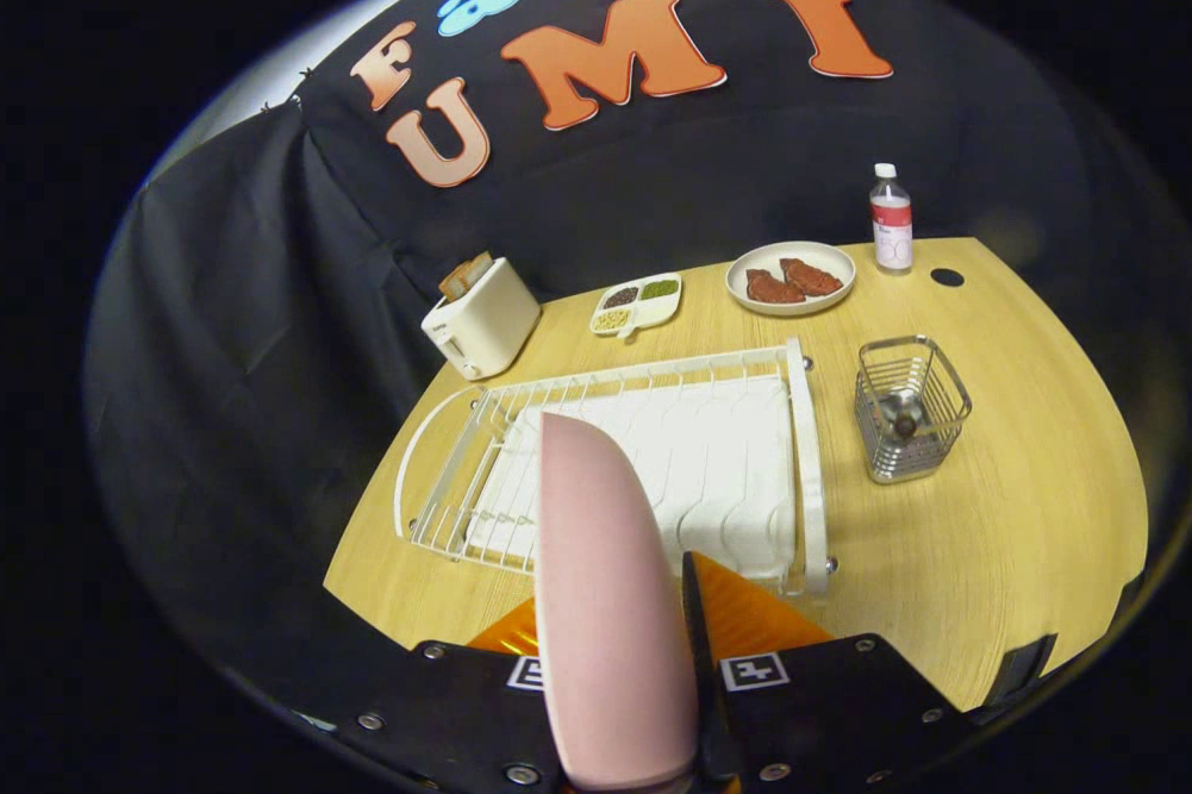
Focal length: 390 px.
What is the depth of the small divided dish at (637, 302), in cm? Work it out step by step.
True span ≈ 16.7 cm
Edges: (589, 321), (682, 290)
Apparent span = sqrt((682 - 589)^2 + (321 - 290)^2) = 98 px
Distance = focal length * true span / apparent span = 390 * 16.7 / 98 = 66.5 cm
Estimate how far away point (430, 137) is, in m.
0.568
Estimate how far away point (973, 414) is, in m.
0.284
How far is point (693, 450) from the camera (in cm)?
38.4
